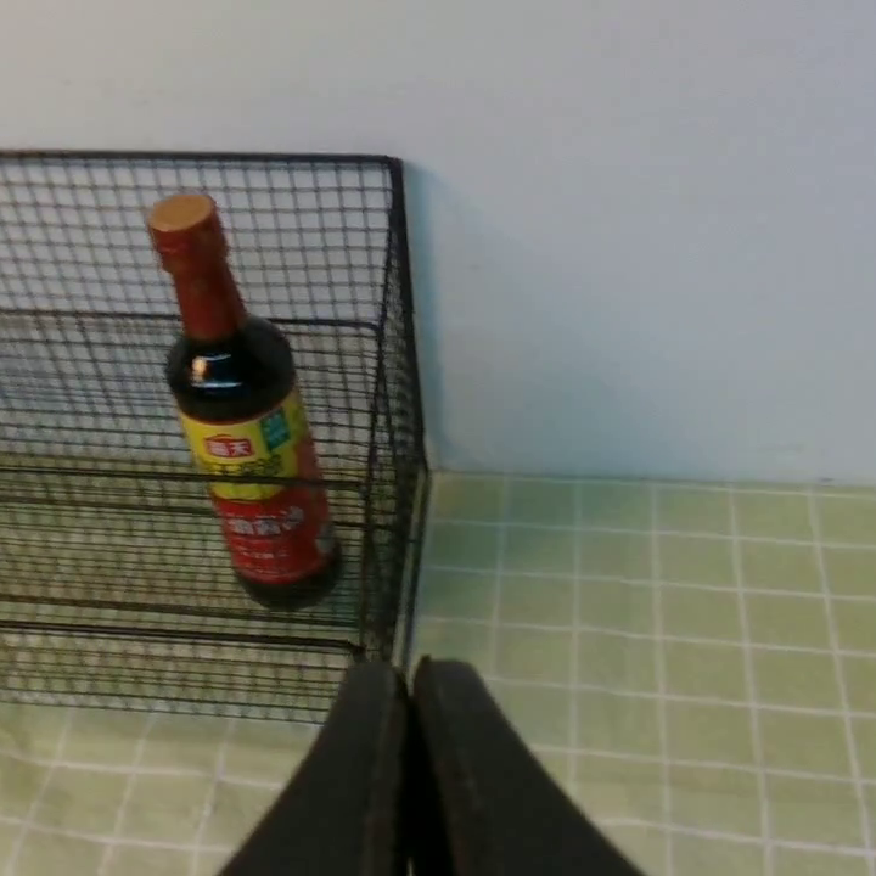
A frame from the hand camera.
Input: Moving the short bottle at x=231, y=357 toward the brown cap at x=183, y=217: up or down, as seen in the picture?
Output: up
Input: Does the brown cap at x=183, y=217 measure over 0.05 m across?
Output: no
